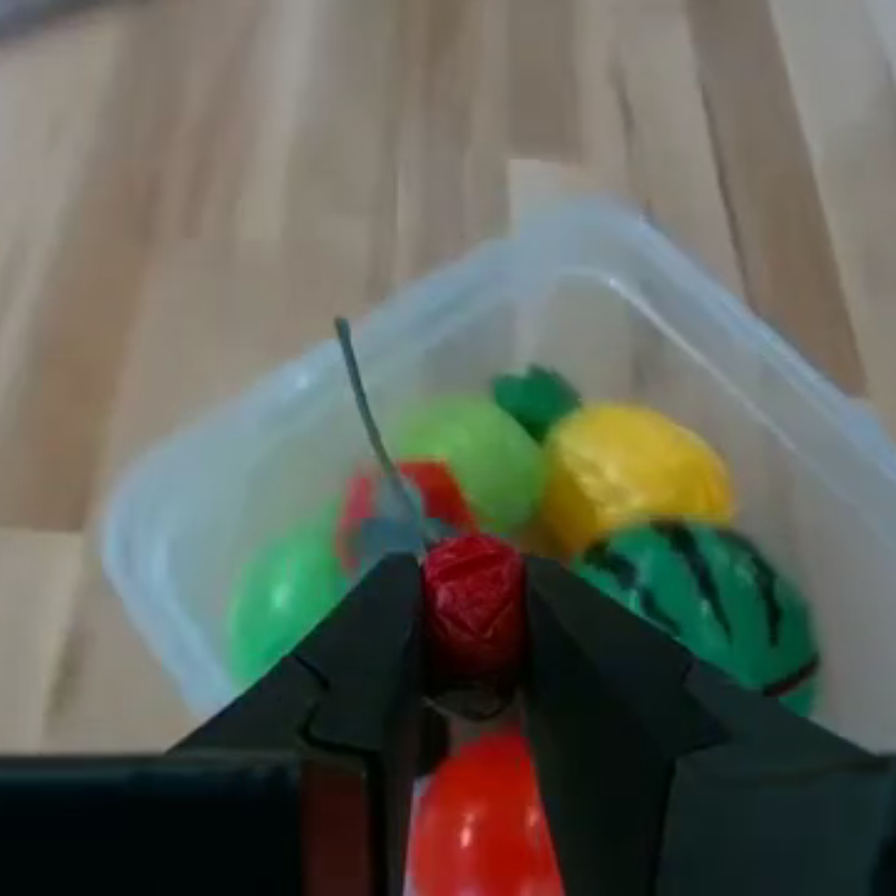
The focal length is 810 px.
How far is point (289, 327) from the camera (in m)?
0.29
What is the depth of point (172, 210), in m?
0.31
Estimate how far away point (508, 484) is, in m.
0.21
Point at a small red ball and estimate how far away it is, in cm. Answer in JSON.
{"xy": [476, 613], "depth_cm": 9.4}
